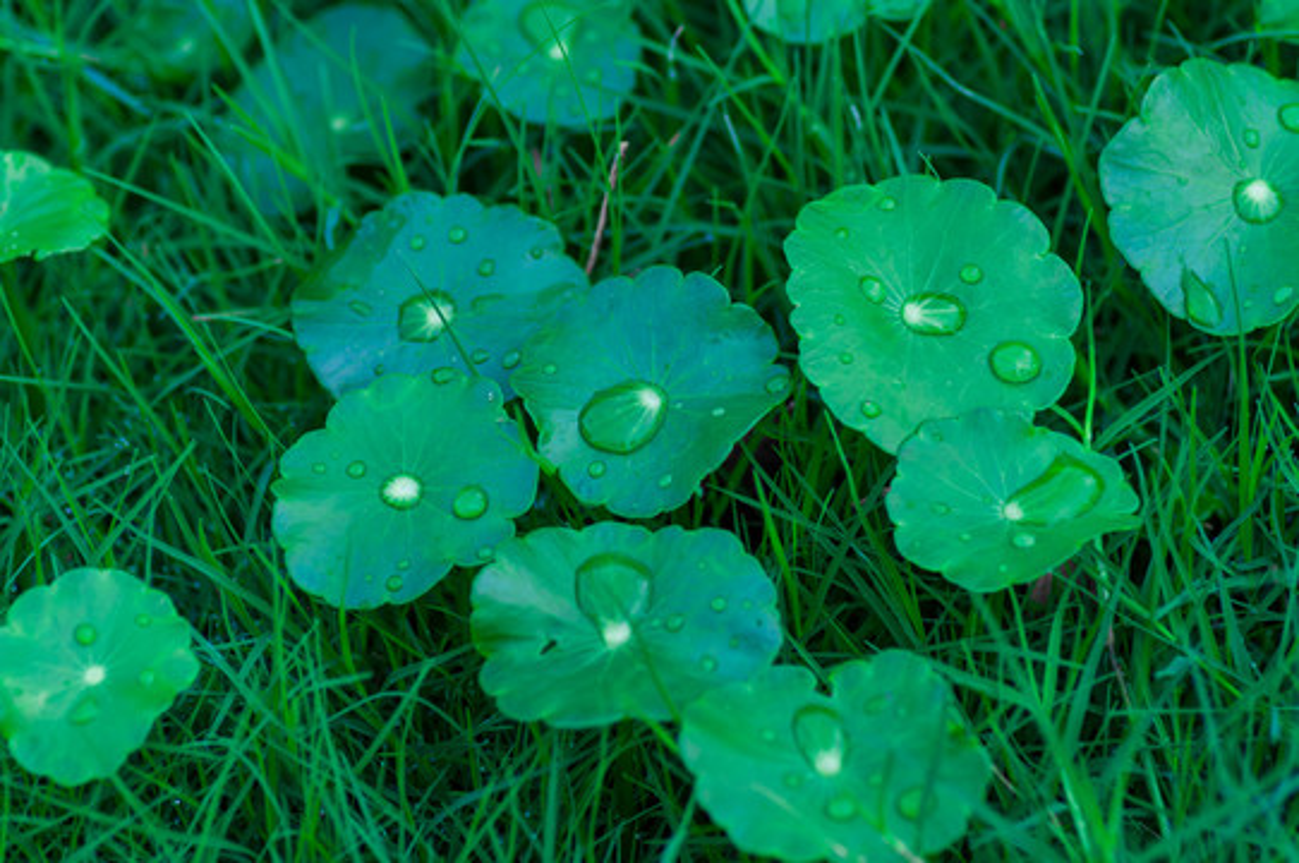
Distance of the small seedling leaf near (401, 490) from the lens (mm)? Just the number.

179

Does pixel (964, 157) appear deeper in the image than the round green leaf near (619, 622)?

Yes

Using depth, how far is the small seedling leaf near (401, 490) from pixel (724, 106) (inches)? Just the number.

2.4

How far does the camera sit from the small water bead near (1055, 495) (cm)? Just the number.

16.9

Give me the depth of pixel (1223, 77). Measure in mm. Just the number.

188

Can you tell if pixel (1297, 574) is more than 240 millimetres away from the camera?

No

